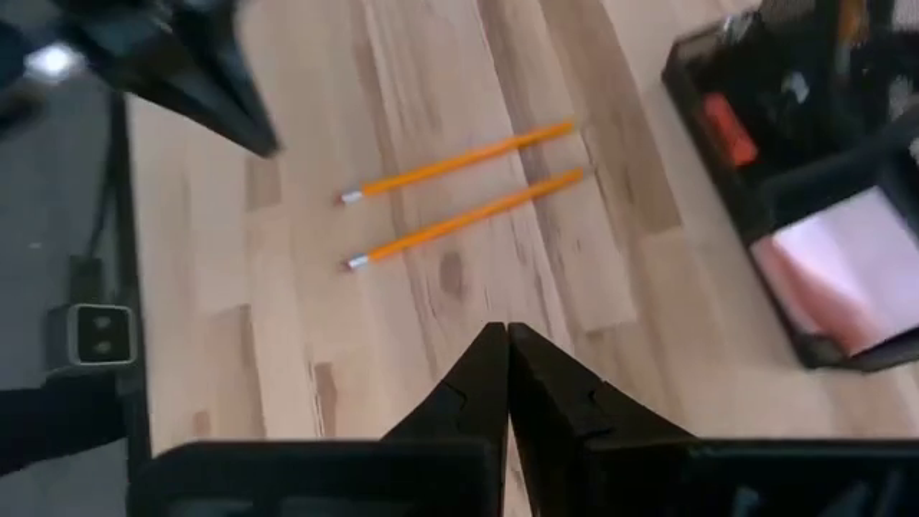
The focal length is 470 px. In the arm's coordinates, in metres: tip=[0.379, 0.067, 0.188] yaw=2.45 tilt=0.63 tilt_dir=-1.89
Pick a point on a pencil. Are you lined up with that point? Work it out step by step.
Pencil: at (563, 180)
Going straight down, the gripper lands at: (564, 355)
Error right in the image ≈ 0.004 m
Error up in the image ≈ 0.114 m
Image right, in the arm's axes = (cos(yaw), sin(yaw)) = (cos(2.45), sin(2.45)) = (-0.770, 0.638)
Image up, in the arm's axes = (-sin(yaw), cos(yaw)) = (-0.638, -0.770)
Move = error right × image right + error up × image up = 0.004 × (-0.770, 0.638) + 0.114 × (-0.638, -0.770) = (-0.076, -0.085) m
New position = tip + move = (0.379, 0.067) + (-0.076, -0.085) = (0.303, -0.018) m
Distance to move = √((-0.076)² + (-0.085)²) = 0.114 m
Lined up (within 0.02 m)? 0.114 ≥ 0.02, so no
